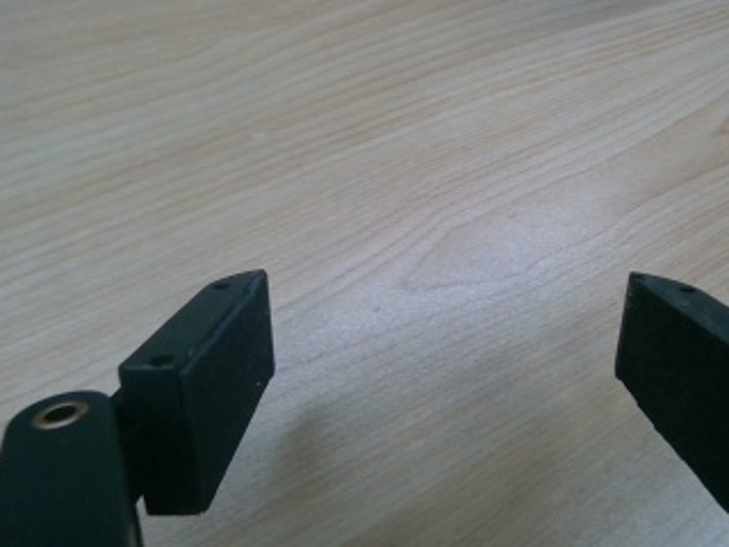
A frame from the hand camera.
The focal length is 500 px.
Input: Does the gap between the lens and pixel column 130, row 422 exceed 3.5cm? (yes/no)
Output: yes
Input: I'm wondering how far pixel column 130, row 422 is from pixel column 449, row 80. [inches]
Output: Approximately 6.2in.
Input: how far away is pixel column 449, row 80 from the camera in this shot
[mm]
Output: Pixel column 449, row 80 sits about 181mm away.
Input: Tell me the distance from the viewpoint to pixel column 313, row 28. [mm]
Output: That's 200mm.
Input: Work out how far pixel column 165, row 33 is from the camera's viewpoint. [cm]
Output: Roughly 19.9cm from the viewpoint.
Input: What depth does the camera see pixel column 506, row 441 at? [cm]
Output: Looks like 11.2cm.
